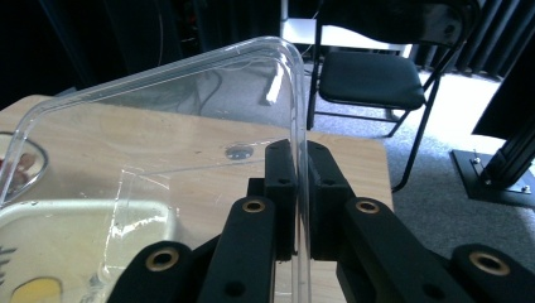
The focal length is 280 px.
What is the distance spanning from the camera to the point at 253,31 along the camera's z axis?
216.9 centimetres

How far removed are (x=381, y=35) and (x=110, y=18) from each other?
1.239 m

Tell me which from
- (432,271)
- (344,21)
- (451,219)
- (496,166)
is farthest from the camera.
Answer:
(496,166)

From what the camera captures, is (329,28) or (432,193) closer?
(432,193)

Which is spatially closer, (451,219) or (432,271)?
(432,271)

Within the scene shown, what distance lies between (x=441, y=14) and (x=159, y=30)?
1.281 metres

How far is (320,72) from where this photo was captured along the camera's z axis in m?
1.065

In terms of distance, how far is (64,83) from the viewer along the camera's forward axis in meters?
1.590

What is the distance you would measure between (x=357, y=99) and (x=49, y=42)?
1554 millimetres

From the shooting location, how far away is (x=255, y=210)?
70 mm

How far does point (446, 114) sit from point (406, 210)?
82.6cm

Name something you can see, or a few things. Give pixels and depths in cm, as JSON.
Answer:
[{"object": "black folding chair", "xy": [369, 78], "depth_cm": 101.2}]

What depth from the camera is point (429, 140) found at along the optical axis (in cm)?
142.6

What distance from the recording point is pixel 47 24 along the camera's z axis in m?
1.327

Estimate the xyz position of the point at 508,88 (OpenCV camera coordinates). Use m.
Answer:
(0.921, -0.237, 1.037)

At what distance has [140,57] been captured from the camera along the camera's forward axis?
150.7 cm

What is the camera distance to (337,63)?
1.104 metres

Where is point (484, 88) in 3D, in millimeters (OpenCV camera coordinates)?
(1437, -412, 1803)
